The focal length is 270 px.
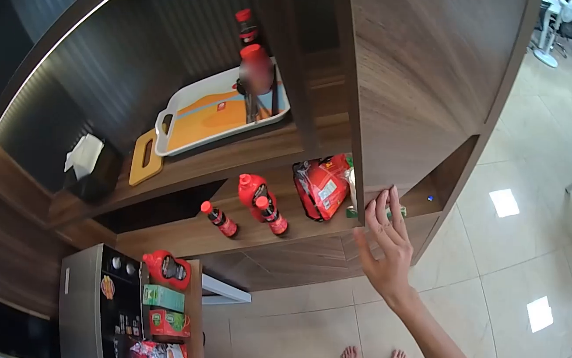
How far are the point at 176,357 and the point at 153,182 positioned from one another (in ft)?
1.898

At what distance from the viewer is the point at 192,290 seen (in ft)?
2.877

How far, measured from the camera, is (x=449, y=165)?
0.669 meters

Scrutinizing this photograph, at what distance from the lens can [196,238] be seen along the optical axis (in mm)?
1005

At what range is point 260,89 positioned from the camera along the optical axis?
24.94 inches

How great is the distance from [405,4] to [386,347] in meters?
1.555

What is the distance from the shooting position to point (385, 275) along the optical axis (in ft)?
1.145

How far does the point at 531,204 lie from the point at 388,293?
73.76 inches

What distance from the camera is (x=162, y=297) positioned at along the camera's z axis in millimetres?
754

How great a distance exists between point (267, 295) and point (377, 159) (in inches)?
60.60

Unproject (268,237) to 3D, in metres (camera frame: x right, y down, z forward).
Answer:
(-0.066, 0.205, 0.943)

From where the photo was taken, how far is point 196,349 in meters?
0.772

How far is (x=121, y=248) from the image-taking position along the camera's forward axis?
109.0cm

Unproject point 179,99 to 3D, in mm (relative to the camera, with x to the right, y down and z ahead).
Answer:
(-337, -249, 762)

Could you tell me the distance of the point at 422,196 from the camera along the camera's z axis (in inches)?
33.19

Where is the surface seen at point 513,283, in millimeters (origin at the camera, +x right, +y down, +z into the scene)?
(1367, 613, 1102)
